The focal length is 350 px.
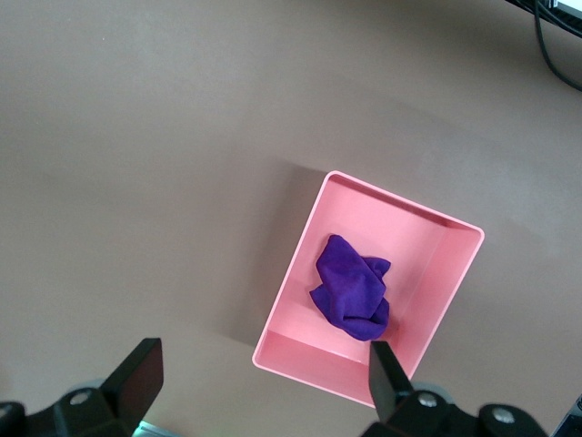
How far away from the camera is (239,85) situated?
55.2cm

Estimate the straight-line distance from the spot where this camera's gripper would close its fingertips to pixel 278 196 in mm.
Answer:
435

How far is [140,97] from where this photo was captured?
0.559 metres

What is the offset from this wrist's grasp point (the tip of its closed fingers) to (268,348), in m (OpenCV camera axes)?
(-0.030, 0.156, 0.427)

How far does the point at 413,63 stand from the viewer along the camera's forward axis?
54.0 centimetres

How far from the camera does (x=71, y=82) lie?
1.825 ft

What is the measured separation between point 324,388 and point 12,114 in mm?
669

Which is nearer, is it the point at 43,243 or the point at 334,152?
the point at 334,152

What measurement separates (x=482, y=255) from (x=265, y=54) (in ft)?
1.603

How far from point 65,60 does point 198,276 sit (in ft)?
1.331

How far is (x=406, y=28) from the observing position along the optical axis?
20.88 inches

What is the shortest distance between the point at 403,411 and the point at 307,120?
1.666ft

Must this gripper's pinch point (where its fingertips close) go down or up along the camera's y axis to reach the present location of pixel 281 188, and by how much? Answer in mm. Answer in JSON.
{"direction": "up", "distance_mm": 112}

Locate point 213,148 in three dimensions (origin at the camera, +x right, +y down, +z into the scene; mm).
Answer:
(-130, -115, 572)

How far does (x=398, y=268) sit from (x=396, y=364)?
50.3 cm

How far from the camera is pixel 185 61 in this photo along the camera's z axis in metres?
0.546

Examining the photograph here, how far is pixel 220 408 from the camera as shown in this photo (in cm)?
67.5

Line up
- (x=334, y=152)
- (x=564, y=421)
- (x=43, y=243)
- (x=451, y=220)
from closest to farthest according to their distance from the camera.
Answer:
(x=451, y=220)
(x=334, y=152)
(x=43, y=243)
(x=564, y=421)

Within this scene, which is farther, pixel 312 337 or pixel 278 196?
pixel 312 337

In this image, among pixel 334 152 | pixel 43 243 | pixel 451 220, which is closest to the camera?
pixel 451 220

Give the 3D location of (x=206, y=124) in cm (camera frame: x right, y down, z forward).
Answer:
(-13.9, -15.4, 56.5)

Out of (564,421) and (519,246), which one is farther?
(564,421)

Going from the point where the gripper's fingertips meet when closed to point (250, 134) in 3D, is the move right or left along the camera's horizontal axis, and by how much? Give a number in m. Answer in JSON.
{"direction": "left", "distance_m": 0.058}

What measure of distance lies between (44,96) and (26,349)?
463 millimetres

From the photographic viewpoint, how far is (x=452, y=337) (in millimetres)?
633

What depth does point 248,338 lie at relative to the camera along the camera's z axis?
2.110 ft

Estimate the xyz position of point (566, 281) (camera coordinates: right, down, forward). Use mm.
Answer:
(477, 108, 607)
